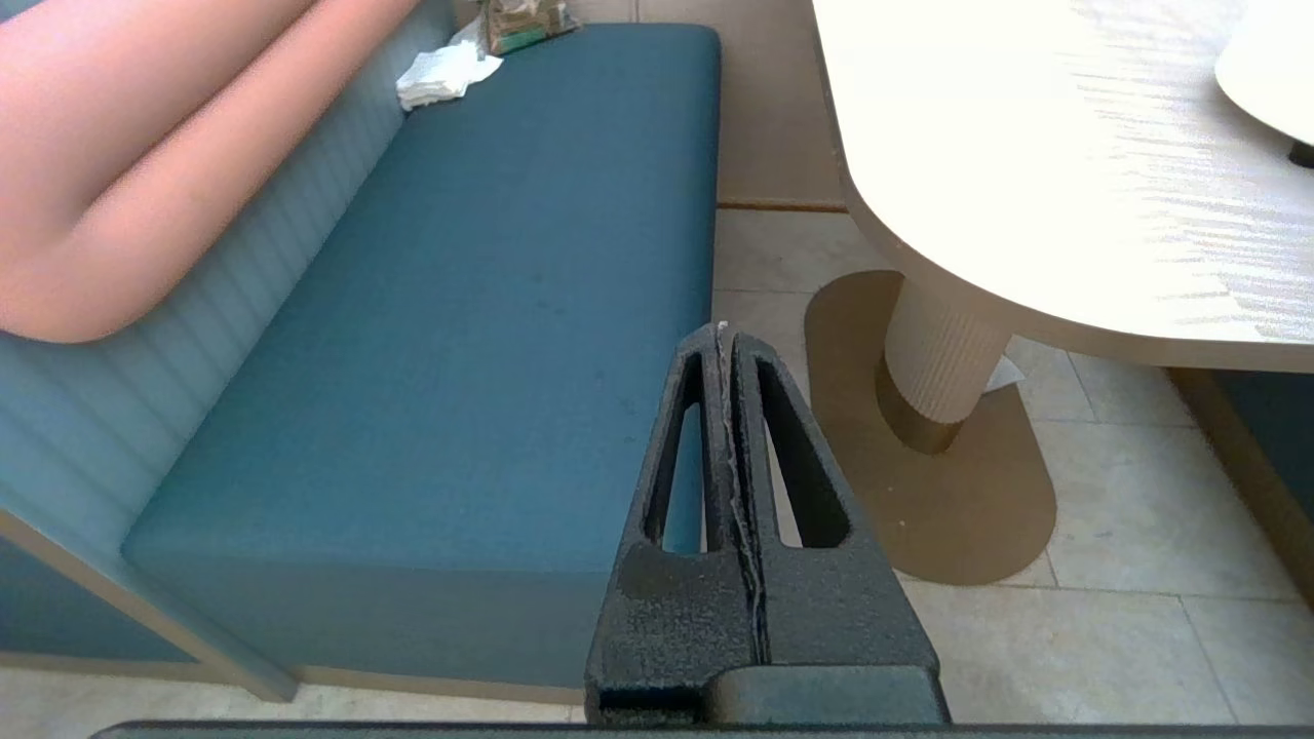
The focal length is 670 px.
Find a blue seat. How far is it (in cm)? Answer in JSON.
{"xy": [381, 521], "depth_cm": 60.6}
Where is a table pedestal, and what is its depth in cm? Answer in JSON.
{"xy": [937, 453], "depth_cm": 116.0}
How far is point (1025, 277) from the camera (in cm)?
36.9
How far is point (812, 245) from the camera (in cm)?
160.9
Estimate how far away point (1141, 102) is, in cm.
50.6
